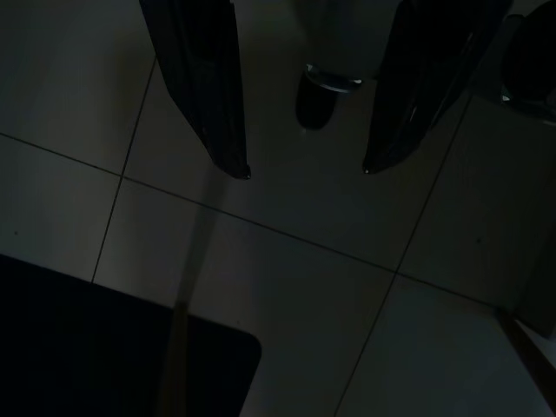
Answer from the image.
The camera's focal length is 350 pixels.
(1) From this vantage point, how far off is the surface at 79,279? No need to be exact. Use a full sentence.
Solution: The distance between the lens and the surface at 79,279 is 71 cm.
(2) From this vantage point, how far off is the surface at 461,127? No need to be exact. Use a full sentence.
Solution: The distance between the lens and the surface at 461,127 is 68 cm.
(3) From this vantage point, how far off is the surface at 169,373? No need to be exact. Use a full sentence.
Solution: The distance between the lens and the surface at 169,373 is 54 cm.
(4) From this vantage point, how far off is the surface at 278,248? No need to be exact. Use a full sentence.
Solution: The distance between the lens and the surface at 278,248 is 71 cm.
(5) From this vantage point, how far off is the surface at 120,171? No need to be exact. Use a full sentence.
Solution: The distance between the lens and the surface at 120,171 is 68 cm.
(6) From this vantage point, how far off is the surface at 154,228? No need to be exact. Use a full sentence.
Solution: The distance between the lens and the surface at 154,228 is 70 cm.
